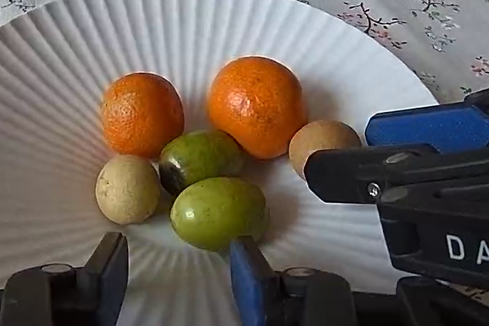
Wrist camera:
### Which side of the brown kiwi at pixel <323, 145> is the inner side, facing the pale brown fruit at pixel <127, 188>, in the image, right or left?
left

### A speaker who always confuses left and right asks for 'the right one' of the brown kiwi at pixel <323, 145> and the green fruit at pixel <200, 160> in this picture. Which do they actually want, the brown kiwi at pixel <323, 145> or the green fruit at pixel <200, 160>?
the green fruit

### Of right or left, which half of the picture contains the pale brown fruit at pixel <127, 188>?
left

### If a grasp were aimed at the exact centre of this view, on which side of the white ribbed plate at pixel <24, 137> would the gripper close, right or left?
right

